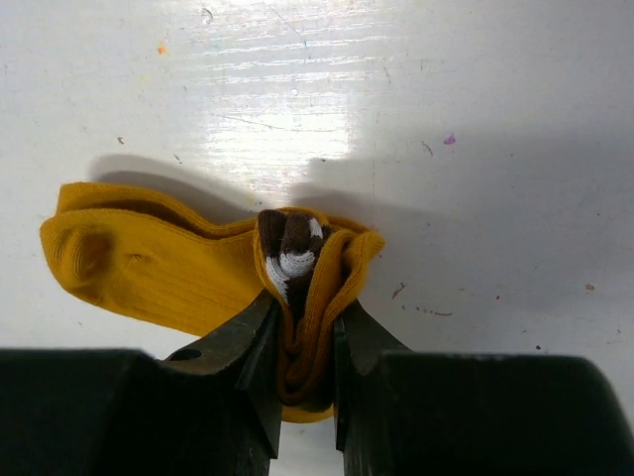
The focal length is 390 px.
[request] If you measured straight from the surface at 84,149 to the surface at 82,222 with a ruler, what would you get? Measure in millimetres. No need to be exact.
[reply] Around 30 mm
[request] please estimate depth for the surface at 84,149
Measure in millimetres. No need to be exact.
[reply] Around 160 mm
[request] How far is the surface at 318,278 from where the picture was taken? Measure in millimetres. No need to be exact.
[reply] Around 111 mm
[request] Looking at this photo, is the surface at 82,222 farther from the camera than the surface at 505,40? Answer yes or no.
[reply] Yes
[request] Checking: how far is the surface at 106,180 from my camera right now? Measure in millimetres. No need to be exact.
[reply] Around 165 mm
